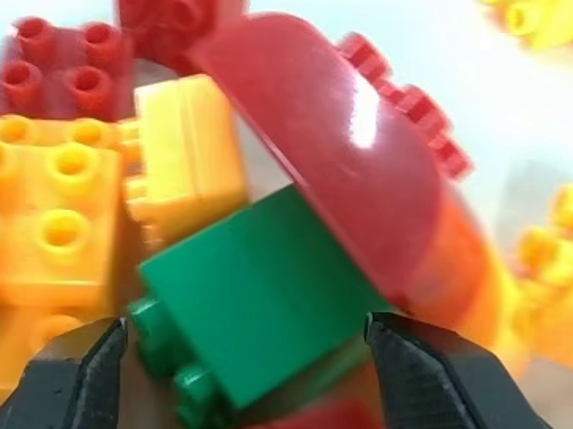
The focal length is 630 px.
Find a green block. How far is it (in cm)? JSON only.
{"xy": [267, 303], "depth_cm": 10.5}
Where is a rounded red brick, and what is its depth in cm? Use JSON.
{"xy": [354, 161], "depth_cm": 8.5}
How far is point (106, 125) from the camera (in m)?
0.128
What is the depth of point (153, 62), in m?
0.175
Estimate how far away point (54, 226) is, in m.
0.111
